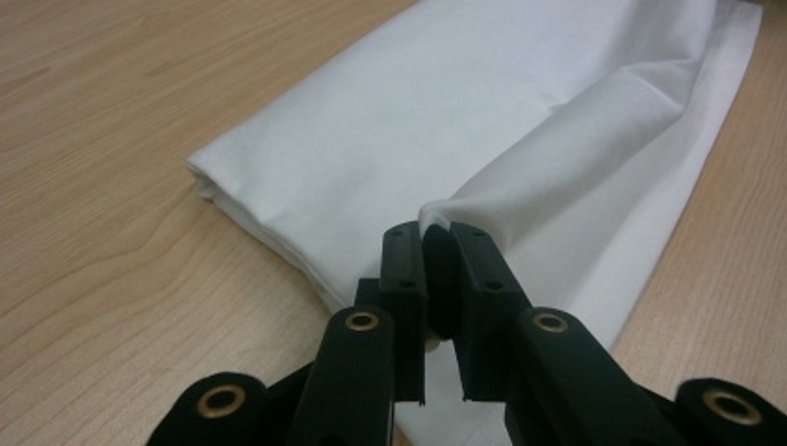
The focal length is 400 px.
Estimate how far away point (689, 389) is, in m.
0.06
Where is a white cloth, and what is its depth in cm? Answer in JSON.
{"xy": [513, 116], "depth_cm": 20.3}
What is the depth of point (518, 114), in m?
0.20
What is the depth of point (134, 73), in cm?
24.2
